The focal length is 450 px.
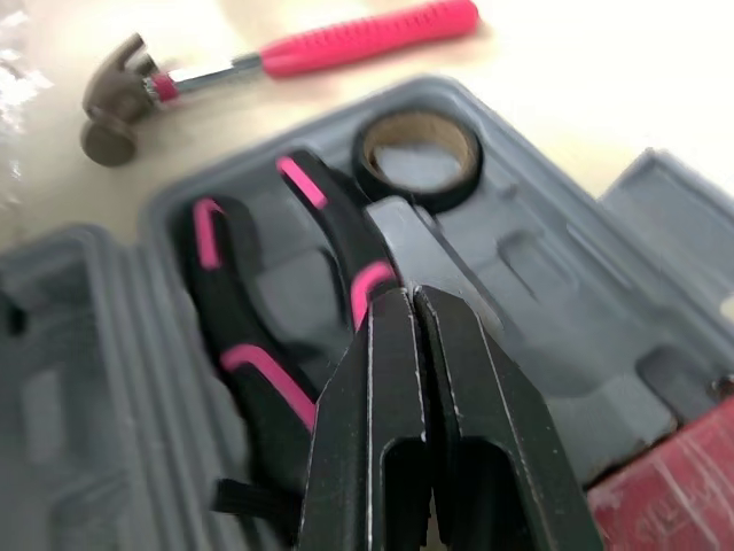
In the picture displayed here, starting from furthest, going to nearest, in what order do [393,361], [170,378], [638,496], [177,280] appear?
[177,280], [170,378], [638,496], [393,361]

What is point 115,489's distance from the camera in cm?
10.3

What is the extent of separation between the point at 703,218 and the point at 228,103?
178mm

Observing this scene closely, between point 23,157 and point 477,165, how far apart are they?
193 millimetres

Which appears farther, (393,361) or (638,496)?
(638,496)

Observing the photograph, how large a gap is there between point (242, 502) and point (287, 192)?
0.312 feet

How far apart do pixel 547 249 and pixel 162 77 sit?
0.588ft

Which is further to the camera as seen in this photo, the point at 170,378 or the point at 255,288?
the point at 255,288

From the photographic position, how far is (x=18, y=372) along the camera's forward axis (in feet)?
0.42

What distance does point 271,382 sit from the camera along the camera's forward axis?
0.11m

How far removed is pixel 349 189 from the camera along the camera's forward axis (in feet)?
0.45

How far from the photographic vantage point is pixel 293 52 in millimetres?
193

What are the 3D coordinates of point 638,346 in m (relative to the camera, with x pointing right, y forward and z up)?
(0.064, 0.105, -0.016)

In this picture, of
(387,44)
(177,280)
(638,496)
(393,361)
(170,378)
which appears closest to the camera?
(393,361)

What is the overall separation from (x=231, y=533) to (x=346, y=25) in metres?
0.20

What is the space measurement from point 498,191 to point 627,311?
5.0cm

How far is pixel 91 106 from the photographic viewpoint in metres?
0.19

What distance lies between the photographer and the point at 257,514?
0.306 ft

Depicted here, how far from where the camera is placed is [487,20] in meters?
0.21

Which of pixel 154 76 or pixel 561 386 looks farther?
pixel 154 76

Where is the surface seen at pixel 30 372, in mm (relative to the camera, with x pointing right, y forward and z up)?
(-96, 126, -27)

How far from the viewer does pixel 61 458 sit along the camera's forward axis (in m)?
0.11

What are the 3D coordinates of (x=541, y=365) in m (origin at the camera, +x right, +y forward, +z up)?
(0.042, 0.108, -0.021)
